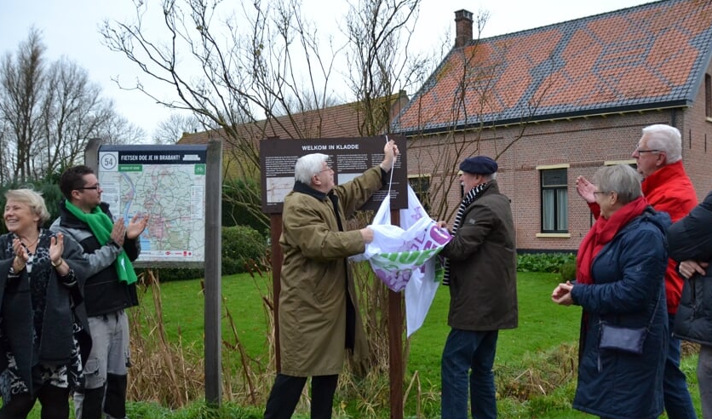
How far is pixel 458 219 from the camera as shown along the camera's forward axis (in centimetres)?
474

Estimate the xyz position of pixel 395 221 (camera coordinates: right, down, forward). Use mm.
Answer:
(301, 94, 5065)

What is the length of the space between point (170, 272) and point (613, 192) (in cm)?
1621

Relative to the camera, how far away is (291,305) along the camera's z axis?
4.42 meters

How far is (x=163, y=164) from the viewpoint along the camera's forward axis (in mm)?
5246

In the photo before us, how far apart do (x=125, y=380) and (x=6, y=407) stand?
2.83 feet

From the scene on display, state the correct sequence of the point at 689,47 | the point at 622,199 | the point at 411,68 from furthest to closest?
the point at 689,47
the point at 411,68
the point at 622,199

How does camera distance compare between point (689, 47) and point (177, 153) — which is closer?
point (177, 153)

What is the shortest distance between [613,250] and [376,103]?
3.97 meters

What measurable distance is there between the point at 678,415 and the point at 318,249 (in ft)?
7.80

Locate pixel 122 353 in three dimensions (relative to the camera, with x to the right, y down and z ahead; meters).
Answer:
(-1.58, 0.98, 4.55)

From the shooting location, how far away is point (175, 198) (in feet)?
17.2

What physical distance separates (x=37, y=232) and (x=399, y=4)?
423cm

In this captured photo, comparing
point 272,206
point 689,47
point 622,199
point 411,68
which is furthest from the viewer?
point 689,47

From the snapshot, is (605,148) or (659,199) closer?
(659,199)

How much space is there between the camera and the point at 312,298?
4.40 m

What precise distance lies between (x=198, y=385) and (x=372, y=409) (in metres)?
1.70

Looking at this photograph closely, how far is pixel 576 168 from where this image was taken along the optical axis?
22113 millimetres

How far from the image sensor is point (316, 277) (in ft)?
14.5

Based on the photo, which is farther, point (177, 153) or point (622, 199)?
point (177, 153)

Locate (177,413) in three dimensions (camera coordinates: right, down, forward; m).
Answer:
(-1.45, 1.66, 5.43)

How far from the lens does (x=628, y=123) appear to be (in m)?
20.8

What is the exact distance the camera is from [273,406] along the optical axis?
14.8 feet
